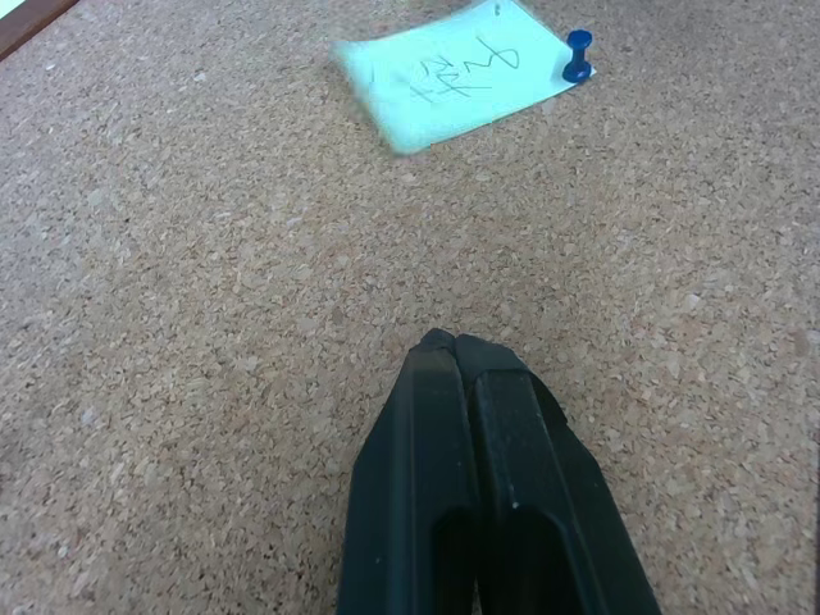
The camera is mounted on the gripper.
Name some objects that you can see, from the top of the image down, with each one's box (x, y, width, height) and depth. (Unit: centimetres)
1. light green paper note: [337, 0, 236, 154], 15.2 cm
2. blue push pin: [562, 29, 31, 54], 14.1 cm

